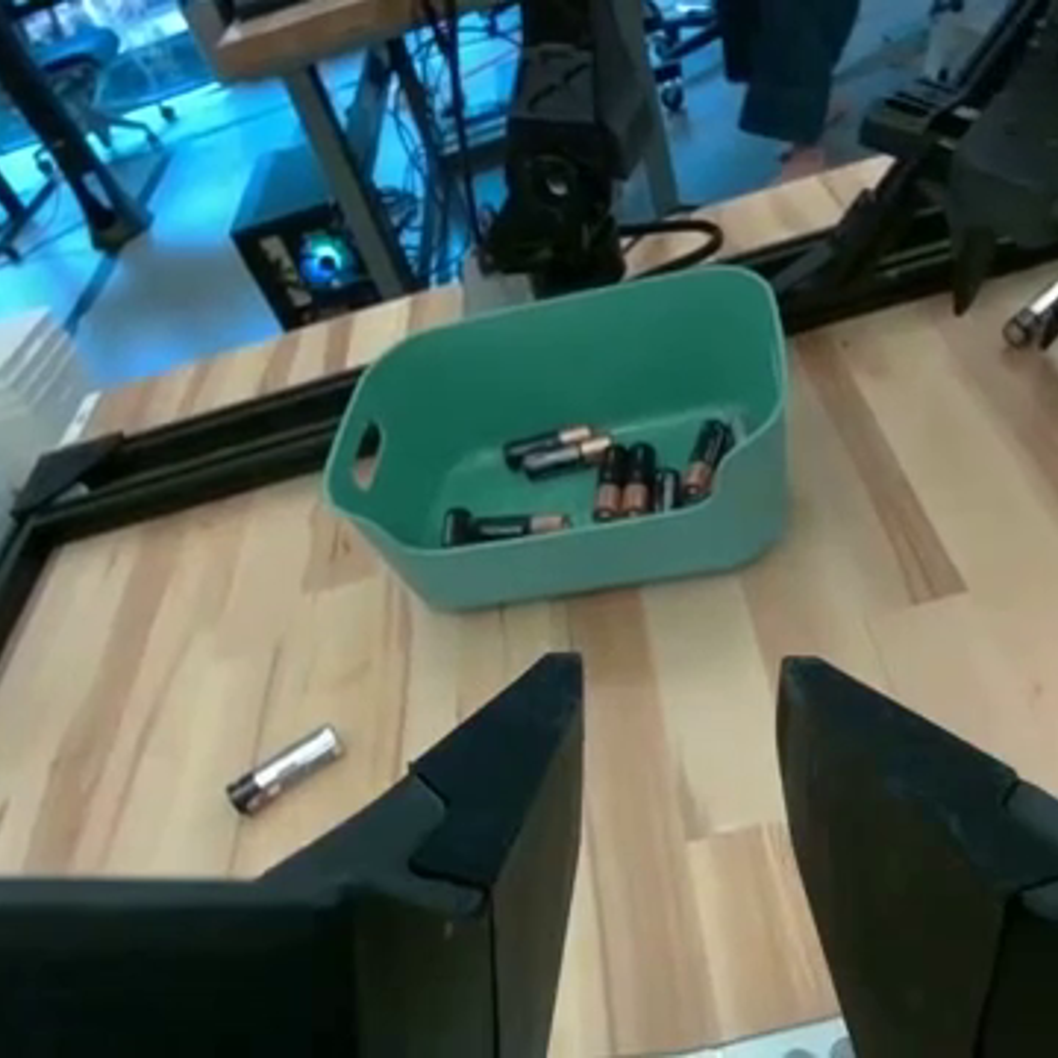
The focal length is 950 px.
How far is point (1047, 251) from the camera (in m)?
0.52
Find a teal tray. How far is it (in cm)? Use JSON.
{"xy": [636, 357], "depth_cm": 48.7}
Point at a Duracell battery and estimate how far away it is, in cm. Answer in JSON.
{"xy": [571, 436], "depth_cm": 50.1}
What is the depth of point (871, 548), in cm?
41.4
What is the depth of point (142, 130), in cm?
423.9
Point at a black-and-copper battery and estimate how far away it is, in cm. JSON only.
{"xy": [315, 750], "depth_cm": 40.2}
